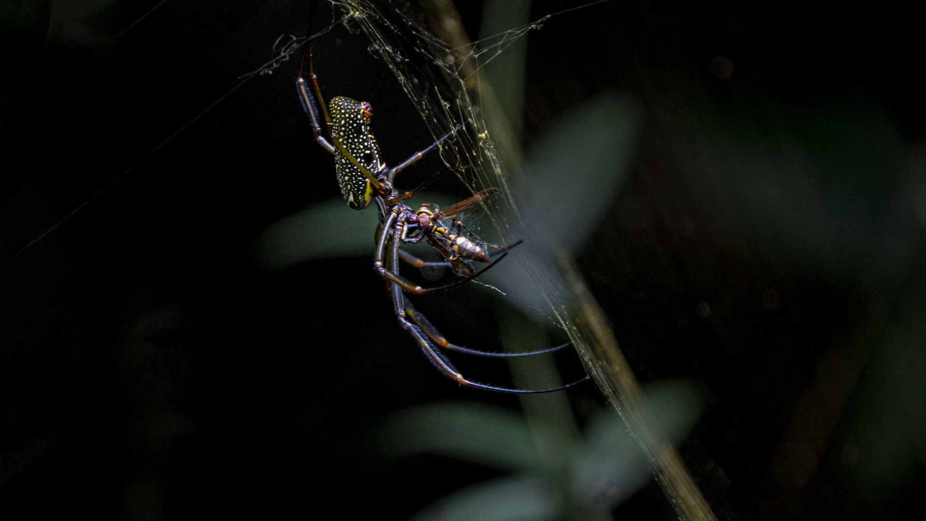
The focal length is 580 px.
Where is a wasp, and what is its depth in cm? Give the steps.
Pixel: (446, 237)
Endpoints: (405, 207), (491, 260)
Size in the image = sqrt((491 - 405)^2 + (260 - 207)^2) = 101 px
Real size ≈ 1.8 cm
Distance = focal length * real size / size in the image = 580 * 1.8 / 101 = 10.3 cm
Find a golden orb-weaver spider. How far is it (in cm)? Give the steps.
Pixel: (398, 218)
Endpoints: (309, 23), (504, 390)
Size in the image = sqrt((504 - 309)^2 + (390 - 23)^2) = 416 px
Real size ≈ 7.5 cm
Distance = focal length * real size / size in the image = 580 * 7.5 / 416 = 10.5 cm
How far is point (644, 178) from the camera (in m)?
0.072
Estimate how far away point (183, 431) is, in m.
0.119
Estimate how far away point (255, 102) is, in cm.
10.5
